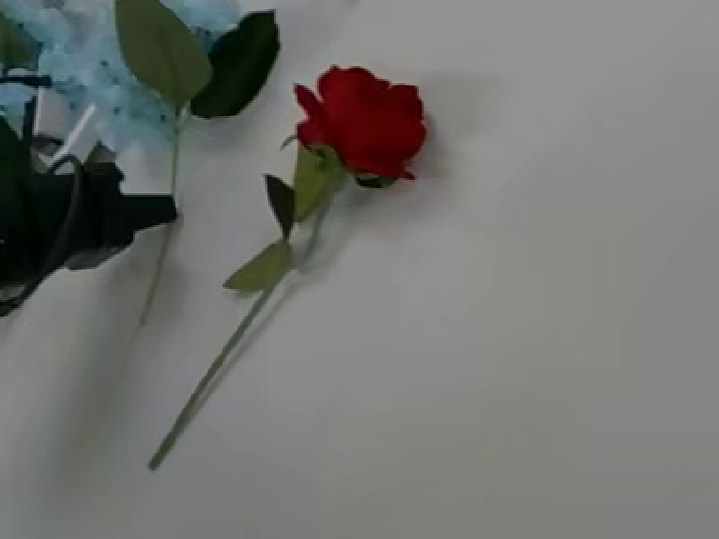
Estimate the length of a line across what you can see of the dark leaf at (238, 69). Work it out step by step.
Real span ≈ 10.1 cm
Edge pixels: (221, 116), (259, 14)
Apparent span = √((259 - 221)² + (116 - 14)²) = 109 px
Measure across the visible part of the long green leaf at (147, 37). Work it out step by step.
Real span ≈ 9.2 cm
Edge pixels: (115, 7), (201, 88)
Apparent span = √((201 - 115)² + (88 - 7)²) = 118 px
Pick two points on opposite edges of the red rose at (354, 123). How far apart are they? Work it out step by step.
Real span ≈ 7.7 cm
Edge pixels: (303, 123), (423, 123)
Apparent span = 423 - 303 = 120 px
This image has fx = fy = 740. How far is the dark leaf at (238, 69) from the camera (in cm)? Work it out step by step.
Distance = focal length × real span / apparent span = 740 × 10.1 / 109 = 68.6 cm
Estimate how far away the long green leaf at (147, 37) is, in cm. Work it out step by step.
Distance = focal length × real span / apparent span = 740 × 9.2 / 118 = 57.7 cm
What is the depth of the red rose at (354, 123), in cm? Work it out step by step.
Distance = focal length × real span / apparent span = 740 × 7.7 / 120 = 47.5 cm
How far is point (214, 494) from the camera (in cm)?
48.2
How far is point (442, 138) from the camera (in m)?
0.489
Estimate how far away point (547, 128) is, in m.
0.442
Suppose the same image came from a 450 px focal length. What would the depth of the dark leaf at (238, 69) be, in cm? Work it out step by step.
Distance = focal length × real span / apparent span = 450 × 10.1 / 109 = 41.7 cm
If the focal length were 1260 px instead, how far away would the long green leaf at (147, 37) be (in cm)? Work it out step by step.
Distance = focal length × real span / apparent span = 1260 × 9.2 / 118 = 98.2 cm
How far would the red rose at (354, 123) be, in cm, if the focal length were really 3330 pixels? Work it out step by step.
Distance = focal length × real span / apparent span = 3330 × 7.7 / 120 = 213.7 cm
